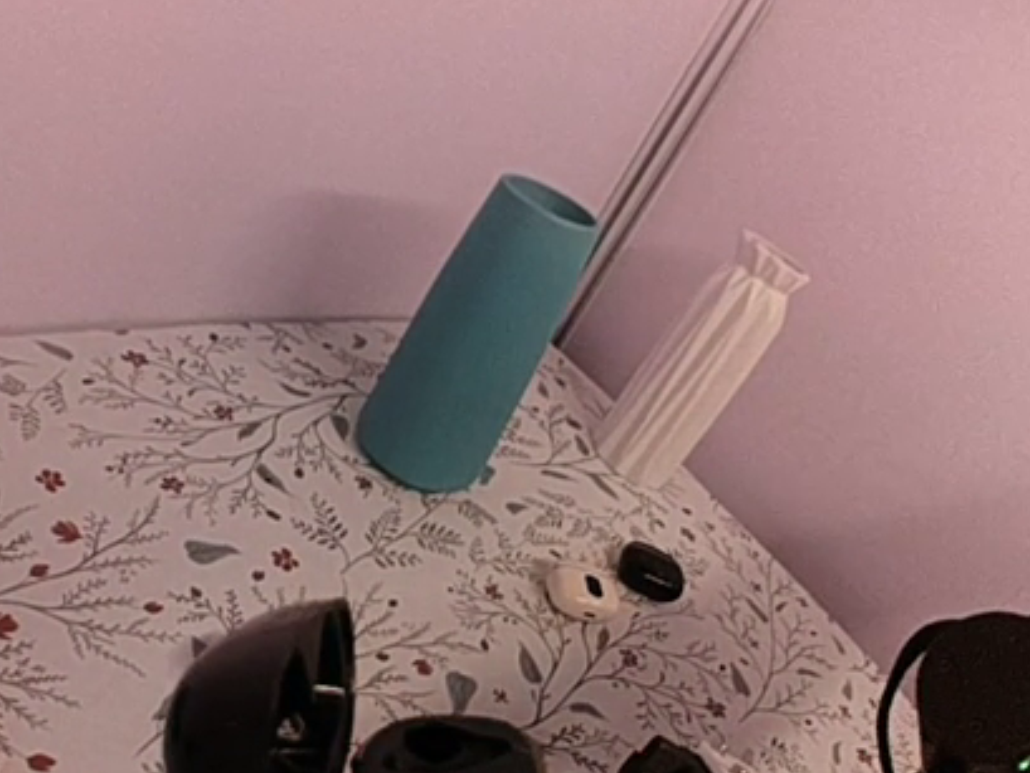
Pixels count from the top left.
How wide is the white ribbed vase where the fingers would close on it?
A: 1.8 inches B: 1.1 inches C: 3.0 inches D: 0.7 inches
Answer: C
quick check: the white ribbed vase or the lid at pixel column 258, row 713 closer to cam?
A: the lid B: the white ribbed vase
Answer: A
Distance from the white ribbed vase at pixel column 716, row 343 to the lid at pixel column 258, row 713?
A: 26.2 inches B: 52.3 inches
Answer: A
